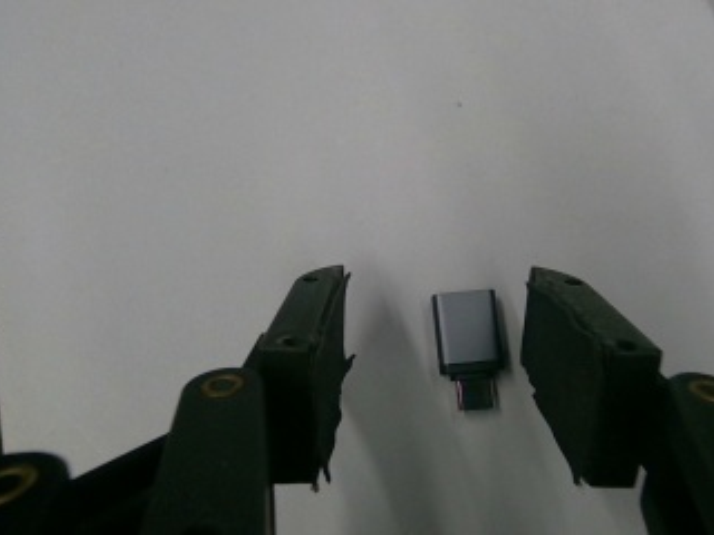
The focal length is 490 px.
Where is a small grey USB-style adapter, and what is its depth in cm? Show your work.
Position in the image: (469, 335)
Opposite edges: (464, 293), (477, 408)
Apparent span = sqrt((477 - 464)^2 + (408 - 293)^2) = 116 px
Real span: about 2.6 cm
Depth = focal length * real span / apparent span = 490 * 2.6 / 116 = 11.0 cm
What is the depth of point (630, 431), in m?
0.068
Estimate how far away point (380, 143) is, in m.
0.129
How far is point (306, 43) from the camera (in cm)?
13.8
